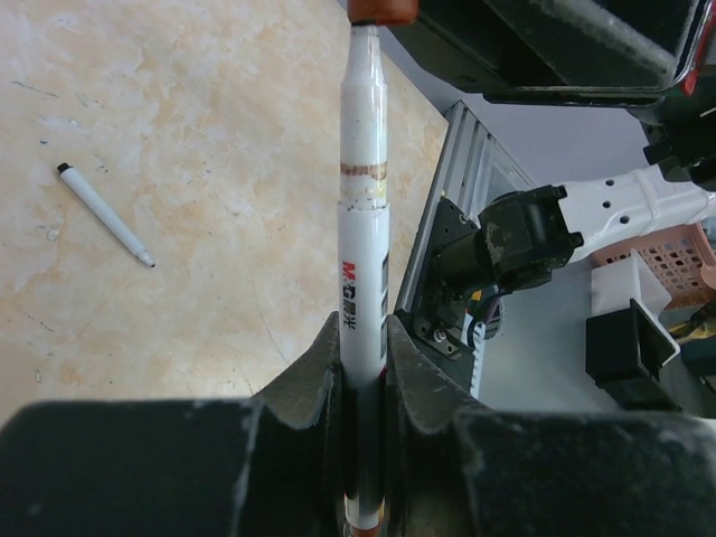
Find the distance between the surface at (300, 50) and the surface at (217, 222). Round it.
24 centimeters

What's the camera-distance offset of the surface at (451, 330) beyond the surface at (289, 260)? Round it.
9 centimeters

How far is the surface at (300, 50) from where the picture was taken? Round it.
47 centimeters

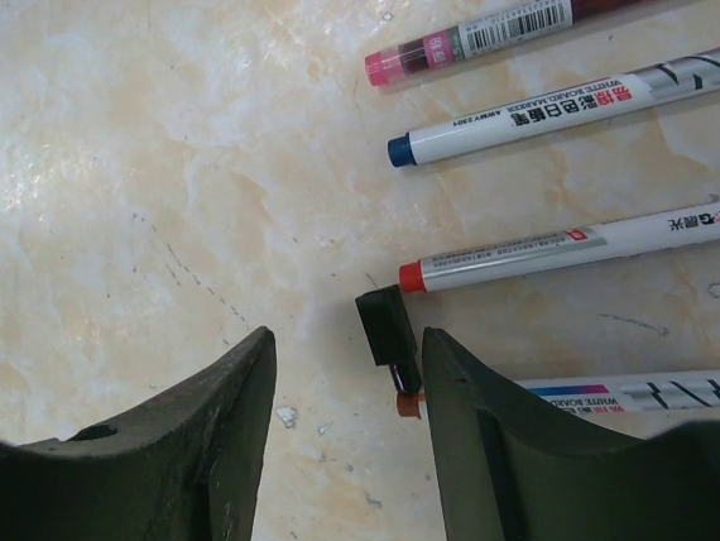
Find the distance between the surface at (129, 315) and the surface at (461, 302). Round it.
13 centimeters

How far is the surface at (574, 427) from where the picture was taken? Round it.
7 centimeters

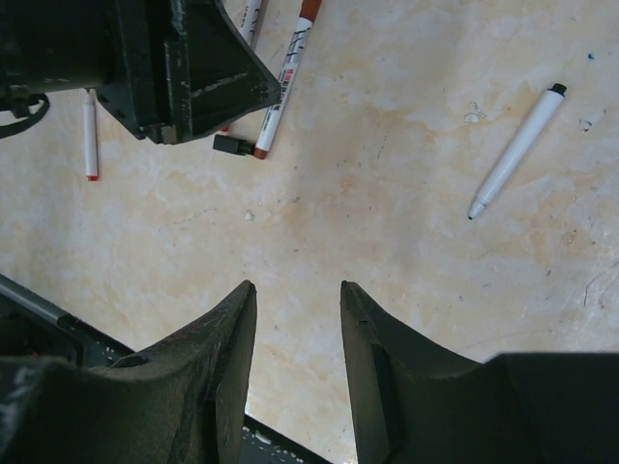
Find the distance between the surface at (586, 110) and the surface at (280, 296). Round it.
23 centimeters

How far is the surface at (255, 265) from where the picture was taken? Round it.
30 centimeters

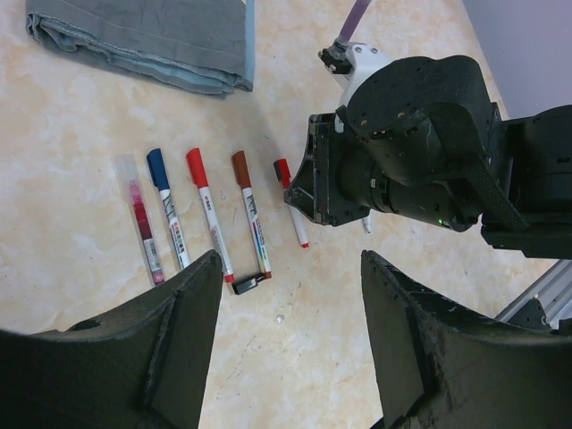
Find the distance between the surface at (435, 416) and the surface at (149, 256). Round it.
29 centimeters

How far is the surface at (559, 277) from where the picture was taken? Round it.
63 centimeters

